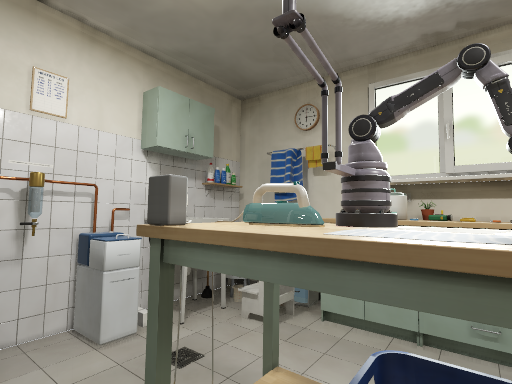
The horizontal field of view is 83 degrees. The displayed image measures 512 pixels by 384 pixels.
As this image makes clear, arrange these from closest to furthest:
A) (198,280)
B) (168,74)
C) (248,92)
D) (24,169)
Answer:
1. (24,169)
2. (168,74)
3. (198,280)
4. (248,92)

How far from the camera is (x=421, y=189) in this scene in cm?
260.0

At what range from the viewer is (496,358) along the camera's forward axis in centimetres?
183.2

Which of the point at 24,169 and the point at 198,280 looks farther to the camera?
the point at 198,280

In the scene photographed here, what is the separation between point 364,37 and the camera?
251.5 cm

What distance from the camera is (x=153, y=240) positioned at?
0.88 meters

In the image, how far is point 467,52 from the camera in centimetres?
86.4

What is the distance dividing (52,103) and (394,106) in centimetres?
234.7

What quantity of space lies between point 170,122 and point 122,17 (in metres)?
0.88

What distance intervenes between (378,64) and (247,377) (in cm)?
291.8

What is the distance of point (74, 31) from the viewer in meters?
2.32

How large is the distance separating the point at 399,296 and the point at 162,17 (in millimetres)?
2577

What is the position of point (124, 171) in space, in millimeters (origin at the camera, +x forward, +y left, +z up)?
(2618, 1181, 184)

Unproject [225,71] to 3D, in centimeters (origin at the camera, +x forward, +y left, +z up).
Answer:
(316.5, 33.1, 130.8)

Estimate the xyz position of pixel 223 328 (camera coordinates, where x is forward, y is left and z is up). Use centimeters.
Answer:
(231.2, 25.8, -108.2)

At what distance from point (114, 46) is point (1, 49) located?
33.04 inches

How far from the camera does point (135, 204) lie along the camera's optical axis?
2694 mm

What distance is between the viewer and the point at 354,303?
7.612ft

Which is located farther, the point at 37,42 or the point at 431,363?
the point at 37,42

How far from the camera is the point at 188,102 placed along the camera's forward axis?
289.6cm

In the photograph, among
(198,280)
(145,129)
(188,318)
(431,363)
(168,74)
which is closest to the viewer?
(431,363)

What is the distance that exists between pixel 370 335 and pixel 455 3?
251.5 cm

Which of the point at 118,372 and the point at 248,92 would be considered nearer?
the point at 118,372
